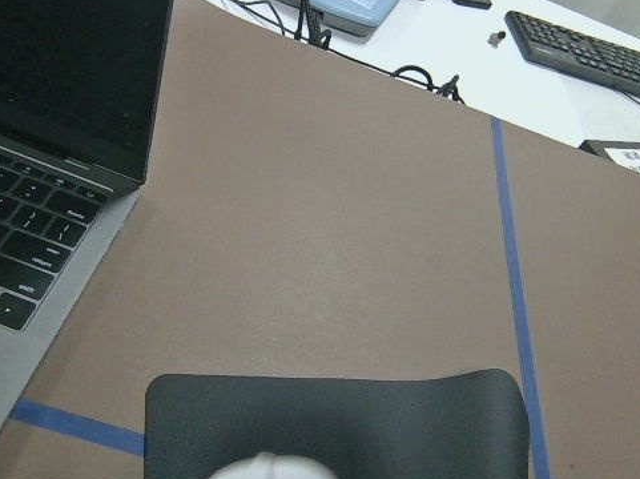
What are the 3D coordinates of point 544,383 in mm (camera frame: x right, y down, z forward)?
(140, 90, 393)

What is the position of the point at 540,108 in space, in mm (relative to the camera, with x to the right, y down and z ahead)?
(306, -182, 865)

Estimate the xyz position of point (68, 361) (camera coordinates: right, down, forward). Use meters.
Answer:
(-0.121, 0.059, 0.294)

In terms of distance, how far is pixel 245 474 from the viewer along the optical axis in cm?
28.8

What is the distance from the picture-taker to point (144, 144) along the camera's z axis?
34.5cm

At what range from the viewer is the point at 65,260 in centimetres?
32.0

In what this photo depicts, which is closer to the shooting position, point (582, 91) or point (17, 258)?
point (17, 258)

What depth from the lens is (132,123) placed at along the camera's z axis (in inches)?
13.15

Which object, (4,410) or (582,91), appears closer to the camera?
(4,410)

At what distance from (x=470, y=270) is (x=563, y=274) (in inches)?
3.29

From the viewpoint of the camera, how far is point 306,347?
34.7 centimetres

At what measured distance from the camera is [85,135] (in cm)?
34.8

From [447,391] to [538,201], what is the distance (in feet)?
0.752

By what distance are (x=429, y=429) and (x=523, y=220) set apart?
22.2cm

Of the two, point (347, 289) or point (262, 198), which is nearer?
point (347, 289)

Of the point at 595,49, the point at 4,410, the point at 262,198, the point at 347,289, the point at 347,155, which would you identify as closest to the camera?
the point at 4,410

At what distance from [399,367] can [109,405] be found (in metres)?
0.162

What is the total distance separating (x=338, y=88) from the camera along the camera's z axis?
0.527 metres

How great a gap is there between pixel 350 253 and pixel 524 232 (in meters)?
0.161

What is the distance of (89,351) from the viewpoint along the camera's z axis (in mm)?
300

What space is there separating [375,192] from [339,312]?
0.386 feet

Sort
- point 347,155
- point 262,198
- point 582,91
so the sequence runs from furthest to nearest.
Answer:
point 582,91, point 347,155, point 262,198

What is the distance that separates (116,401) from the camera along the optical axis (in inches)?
11.40
